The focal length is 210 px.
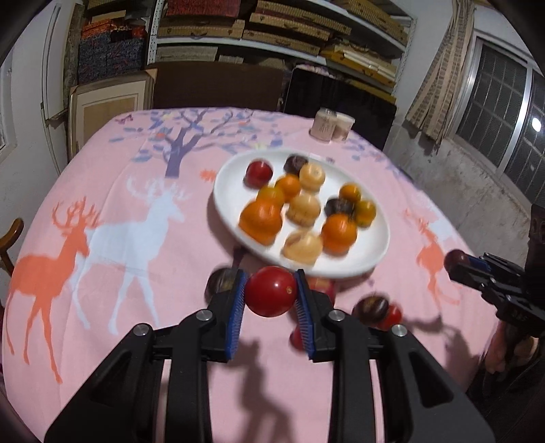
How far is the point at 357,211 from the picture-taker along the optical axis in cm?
29.3

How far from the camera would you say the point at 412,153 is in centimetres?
139.1

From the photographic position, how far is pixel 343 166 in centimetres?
47.2

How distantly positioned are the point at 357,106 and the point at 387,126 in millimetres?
412

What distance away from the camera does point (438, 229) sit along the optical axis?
0.38 metres

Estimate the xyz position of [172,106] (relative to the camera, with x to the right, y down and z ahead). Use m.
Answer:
(-0.609, -0.740, 1.056)

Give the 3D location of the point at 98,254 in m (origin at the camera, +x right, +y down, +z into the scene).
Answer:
(-0.189, 0.033, 0.173)

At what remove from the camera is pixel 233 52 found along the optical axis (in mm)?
1008

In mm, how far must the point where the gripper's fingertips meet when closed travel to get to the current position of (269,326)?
75

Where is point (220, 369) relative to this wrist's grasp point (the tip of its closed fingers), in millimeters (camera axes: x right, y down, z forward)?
(-40, 83, 7)

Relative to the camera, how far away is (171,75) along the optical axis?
93.4 centimetres

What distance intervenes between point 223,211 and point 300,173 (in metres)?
0.16

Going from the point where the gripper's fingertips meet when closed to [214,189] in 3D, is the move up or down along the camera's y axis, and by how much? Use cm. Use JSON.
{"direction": "up", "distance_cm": 7.7}

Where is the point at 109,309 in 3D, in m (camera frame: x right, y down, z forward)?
(-0.148, 0.078, 0.140)

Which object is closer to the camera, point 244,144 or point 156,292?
point 156,292

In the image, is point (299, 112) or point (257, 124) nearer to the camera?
point (257, 124)

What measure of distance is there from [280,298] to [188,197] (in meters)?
0.22

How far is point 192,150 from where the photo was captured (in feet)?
1.20

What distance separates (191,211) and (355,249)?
222mm

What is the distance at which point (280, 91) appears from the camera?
1207 millimetres

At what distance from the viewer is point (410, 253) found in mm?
290

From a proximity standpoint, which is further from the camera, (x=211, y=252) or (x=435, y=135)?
(x=435, y=135)

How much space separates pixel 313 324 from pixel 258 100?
1.43 meters

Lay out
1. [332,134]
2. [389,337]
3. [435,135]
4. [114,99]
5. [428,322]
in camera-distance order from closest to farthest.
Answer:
[389,337]
[428,322]
[332,134]
[114,99]
[435,135]

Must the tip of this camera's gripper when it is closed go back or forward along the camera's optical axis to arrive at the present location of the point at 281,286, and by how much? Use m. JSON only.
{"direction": "back", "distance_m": 0.027}

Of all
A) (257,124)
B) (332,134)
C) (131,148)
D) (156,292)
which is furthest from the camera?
(332,134)

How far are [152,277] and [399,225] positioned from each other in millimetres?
395
